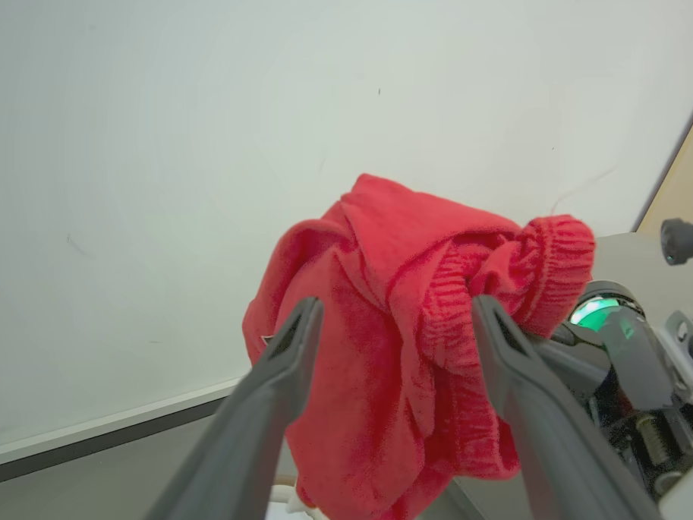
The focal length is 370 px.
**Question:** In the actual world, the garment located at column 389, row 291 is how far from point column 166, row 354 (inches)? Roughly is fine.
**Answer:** I'd say 24 in.

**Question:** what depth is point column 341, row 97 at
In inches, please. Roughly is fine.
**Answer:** Close to 23 in.

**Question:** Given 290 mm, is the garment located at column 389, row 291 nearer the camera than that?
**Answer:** yep

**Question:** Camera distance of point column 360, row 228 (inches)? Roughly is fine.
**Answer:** About 6 in.

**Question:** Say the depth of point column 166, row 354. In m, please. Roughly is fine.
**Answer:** Estimated at 0.62 m.

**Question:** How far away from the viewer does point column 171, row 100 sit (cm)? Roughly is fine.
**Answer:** I'd estimate 47 cm.

